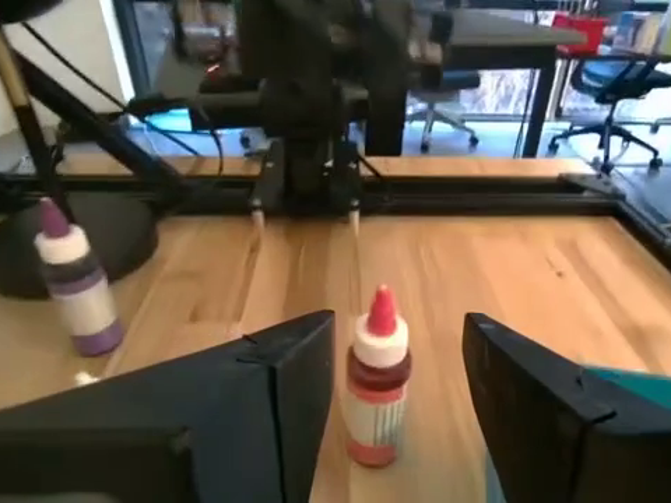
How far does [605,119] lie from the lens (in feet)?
9.694

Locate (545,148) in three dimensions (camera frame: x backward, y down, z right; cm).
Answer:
(-297.4, -69.2, 142.0)

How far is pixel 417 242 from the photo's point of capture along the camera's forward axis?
0.475m

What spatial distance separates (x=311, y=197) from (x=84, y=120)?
0.794 ft

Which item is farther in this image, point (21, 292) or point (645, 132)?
point (645, 132)

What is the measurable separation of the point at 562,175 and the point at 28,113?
57.5 cm

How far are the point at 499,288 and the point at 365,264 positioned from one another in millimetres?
127

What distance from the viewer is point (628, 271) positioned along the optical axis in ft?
1.388

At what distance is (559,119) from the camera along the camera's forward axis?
306.8cm

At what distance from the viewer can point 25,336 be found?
36.5cm

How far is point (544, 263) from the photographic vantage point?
0.440 m

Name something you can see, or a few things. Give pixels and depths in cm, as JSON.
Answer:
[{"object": "red-tipped bottle", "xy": [376, 376], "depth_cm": 22.3}]

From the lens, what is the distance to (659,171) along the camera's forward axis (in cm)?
270.3

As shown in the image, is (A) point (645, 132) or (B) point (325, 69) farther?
(A) point (645, 132)

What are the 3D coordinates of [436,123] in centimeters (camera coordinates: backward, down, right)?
(-328.4, -93.4, 74.6)

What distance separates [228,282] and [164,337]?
0.079 metres

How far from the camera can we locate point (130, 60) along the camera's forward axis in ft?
10.015

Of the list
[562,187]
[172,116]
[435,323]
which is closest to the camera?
[435,323]
